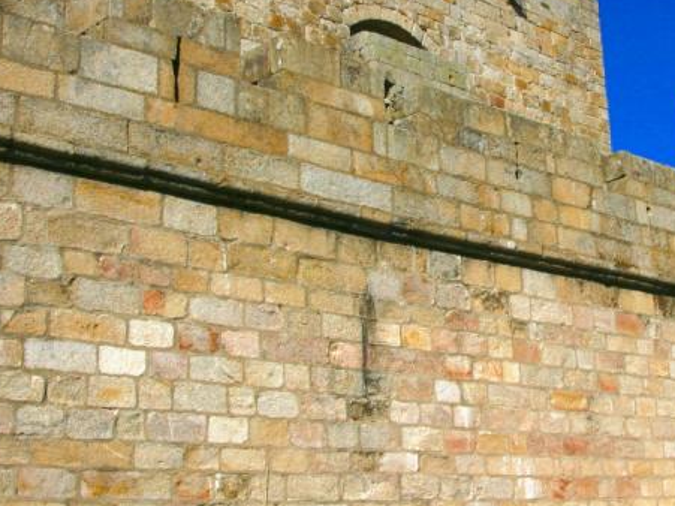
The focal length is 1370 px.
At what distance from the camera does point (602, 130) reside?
15.4 metres

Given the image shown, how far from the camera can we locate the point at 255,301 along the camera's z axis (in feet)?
24.1

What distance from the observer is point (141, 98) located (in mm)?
7091

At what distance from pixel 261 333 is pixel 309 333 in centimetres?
34

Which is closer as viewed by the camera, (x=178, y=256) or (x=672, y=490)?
(x=178, y=256)

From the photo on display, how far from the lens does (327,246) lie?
7.78m

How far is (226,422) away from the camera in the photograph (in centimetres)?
706

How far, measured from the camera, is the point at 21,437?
6294mm

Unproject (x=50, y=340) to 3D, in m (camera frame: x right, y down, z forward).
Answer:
(-1.31, 0.40, 6.49)

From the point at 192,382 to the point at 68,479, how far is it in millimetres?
829

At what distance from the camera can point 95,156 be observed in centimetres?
676

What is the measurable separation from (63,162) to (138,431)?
1329 millimetres

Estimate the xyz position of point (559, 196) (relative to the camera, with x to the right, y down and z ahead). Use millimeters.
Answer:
(1528, -386, 9401)

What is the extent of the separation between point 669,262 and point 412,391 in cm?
309

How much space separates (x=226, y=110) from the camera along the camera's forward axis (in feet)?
24.5

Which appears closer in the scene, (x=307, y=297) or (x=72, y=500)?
(x=72, y=500)

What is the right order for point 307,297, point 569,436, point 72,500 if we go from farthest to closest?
point 569,436 > point 307,297 > point 72,500

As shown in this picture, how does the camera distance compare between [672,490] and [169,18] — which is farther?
[672,490]

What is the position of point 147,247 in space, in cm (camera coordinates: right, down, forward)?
(-94, -3, 696)

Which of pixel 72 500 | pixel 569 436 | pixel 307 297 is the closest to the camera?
pixel 72 500

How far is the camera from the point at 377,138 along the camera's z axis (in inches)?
324

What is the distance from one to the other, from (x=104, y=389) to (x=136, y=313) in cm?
42

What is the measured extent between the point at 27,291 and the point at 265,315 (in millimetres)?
1378
